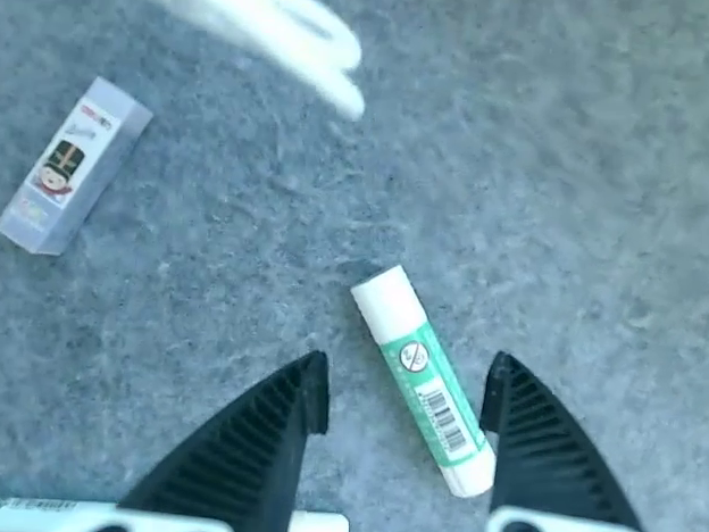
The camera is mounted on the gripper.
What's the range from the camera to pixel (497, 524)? about 73 millimetres
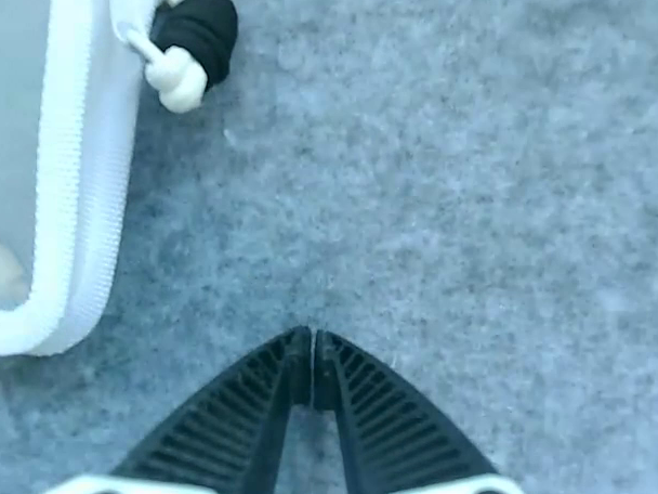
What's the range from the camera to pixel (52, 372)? about 142 millimetres
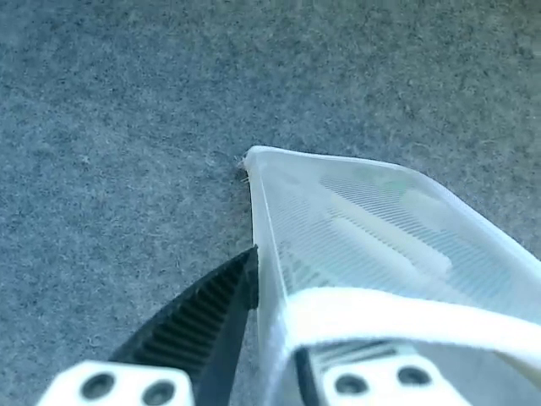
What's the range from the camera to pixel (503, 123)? about 294 millimetres
